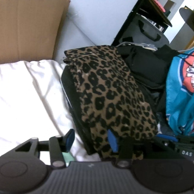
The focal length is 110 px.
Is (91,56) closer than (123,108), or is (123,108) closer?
(123,108)

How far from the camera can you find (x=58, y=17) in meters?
0.20

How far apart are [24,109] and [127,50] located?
39.3 cm

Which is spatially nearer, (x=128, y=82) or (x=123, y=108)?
(x=123, y=108)

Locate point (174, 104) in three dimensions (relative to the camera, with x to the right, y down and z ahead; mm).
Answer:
(241, 20, 275)

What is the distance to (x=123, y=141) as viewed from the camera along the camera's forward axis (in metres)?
0.09

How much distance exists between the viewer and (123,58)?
0.39 meters

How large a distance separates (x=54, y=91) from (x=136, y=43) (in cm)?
46.2

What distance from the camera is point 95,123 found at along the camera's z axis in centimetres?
17.3

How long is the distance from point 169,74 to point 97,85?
0.23m

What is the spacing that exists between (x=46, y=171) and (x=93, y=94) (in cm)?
15.2

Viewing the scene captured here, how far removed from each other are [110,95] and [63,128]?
0.11m

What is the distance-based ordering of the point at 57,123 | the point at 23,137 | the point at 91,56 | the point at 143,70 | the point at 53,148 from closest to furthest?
the point at 53,148 < the point at 23,137 < the point at 57,123 < the point at 91,56 < the point at 143,70

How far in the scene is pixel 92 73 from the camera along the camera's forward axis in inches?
8.25

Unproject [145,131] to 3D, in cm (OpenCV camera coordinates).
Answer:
(11.1, 7.6, 21.8)

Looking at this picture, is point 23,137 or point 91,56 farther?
point 91,56

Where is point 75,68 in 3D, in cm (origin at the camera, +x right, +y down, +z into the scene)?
(-4.2, -5.7, 21.0)

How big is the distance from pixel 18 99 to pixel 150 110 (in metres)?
0.33

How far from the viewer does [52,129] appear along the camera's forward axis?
18.3cm

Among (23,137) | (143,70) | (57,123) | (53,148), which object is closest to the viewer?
(53,148)

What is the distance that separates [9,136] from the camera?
5.44 inches

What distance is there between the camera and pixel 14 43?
0.21 meters

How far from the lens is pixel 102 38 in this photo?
0.32 m
